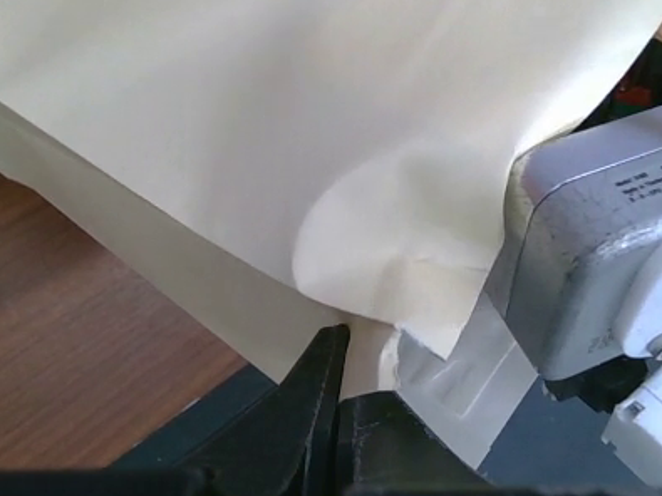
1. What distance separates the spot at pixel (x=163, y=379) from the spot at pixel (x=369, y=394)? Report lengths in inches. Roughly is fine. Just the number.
12
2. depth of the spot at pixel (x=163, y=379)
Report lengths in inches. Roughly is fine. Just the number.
15
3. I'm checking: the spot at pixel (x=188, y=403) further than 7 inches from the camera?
Yes.
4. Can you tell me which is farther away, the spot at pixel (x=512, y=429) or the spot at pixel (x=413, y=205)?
spot at pixel (x=512, y=429)
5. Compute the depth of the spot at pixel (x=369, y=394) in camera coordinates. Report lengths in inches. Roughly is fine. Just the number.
4
